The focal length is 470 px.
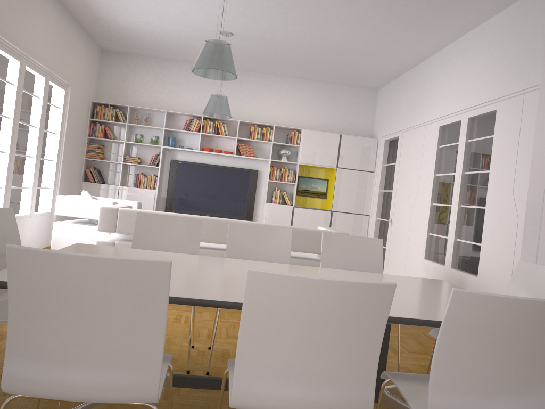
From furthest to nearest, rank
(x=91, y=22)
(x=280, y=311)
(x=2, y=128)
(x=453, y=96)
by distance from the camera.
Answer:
1. (x=91, y=22)
2. (x=453, y=96)
3. (x=2, y=128)
4. (x=280, y=311)

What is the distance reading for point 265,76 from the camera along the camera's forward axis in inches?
362

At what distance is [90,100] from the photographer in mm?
8466

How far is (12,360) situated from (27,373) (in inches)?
2.5

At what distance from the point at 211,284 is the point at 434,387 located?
1029 mm

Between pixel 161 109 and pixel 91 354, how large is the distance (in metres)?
7.98

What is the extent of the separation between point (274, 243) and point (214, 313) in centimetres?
133

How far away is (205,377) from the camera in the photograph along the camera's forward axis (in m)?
2.43

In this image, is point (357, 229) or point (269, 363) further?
point (357, 229)

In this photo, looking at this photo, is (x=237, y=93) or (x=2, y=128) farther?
(x=237, y=93)

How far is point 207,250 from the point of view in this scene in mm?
4940

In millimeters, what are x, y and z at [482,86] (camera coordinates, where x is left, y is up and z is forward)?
(-2446, 1264, 5497)

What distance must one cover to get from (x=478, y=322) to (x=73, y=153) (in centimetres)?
756

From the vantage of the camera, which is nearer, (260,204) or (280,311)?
(280,311)

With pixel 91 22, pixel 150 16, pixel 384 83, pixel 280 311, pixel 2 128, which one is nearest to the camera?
pixel 280 311

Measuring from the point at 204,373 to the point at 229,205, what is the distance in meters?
6.08

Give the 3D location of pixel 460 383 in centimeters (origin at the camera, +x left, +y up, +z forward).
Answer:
(-63, -63, 158)

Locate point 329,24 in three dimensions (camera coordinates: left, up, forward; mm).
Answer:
(-757, 2254, 6247)

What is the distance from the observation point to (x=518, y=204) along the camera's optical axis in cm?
459

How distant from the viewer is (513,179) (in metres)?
4.71

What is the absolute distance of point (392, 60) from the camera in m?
7.48

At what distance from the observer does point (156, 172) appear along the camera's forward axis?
8888 millimetres

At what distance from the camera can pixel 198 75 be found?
15.3ft
